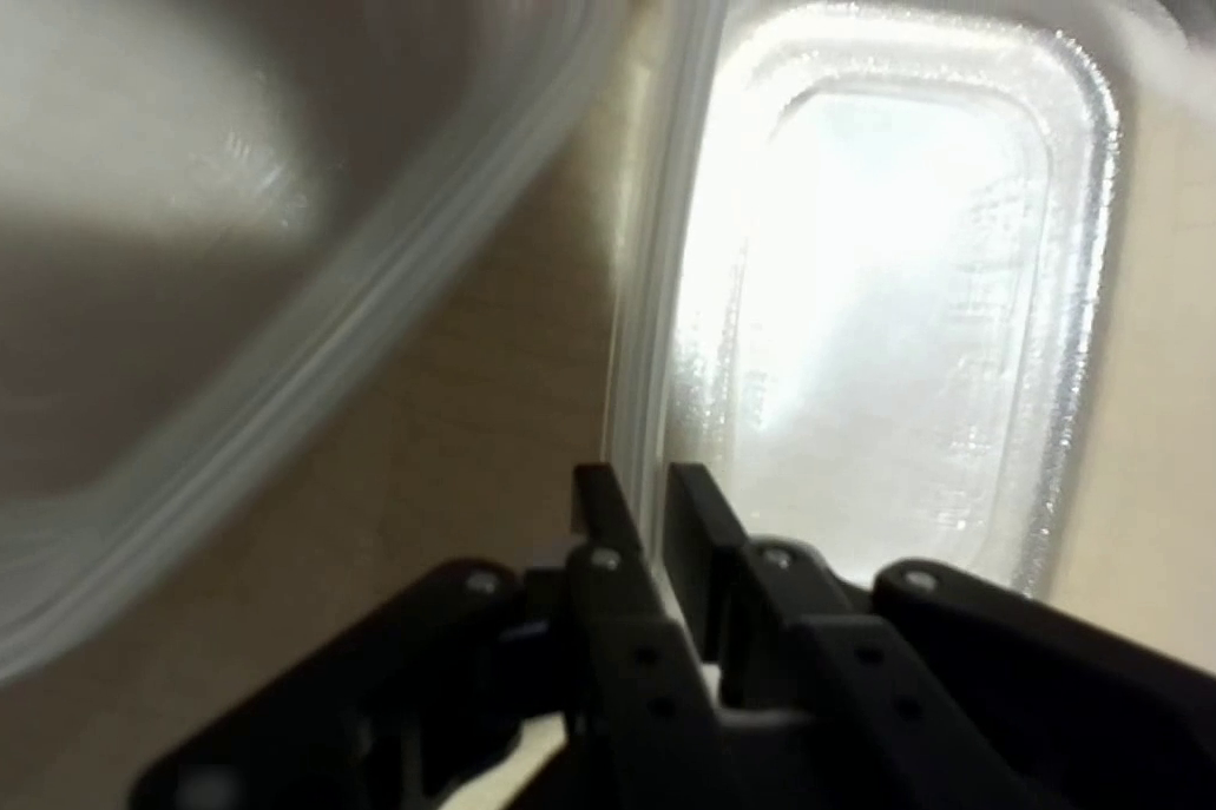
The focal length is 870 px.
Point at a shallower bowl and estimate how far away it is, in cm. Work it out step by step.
Position in the image: (891, 353)
Edge pixels: (646, 241), (1104, 312)
Span in the image = sqrt((1104 - 646)^2 + (312 - 241)^2) = 463 px
Physical span: about 12.5 cm
Depth = focal length * physical span / span in the image = 870 * 12.5 / 463 = 23.5 cm
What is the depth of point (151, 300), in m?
0.211
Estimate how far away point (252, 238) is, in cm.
21.1
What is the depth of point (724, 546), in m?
0.135
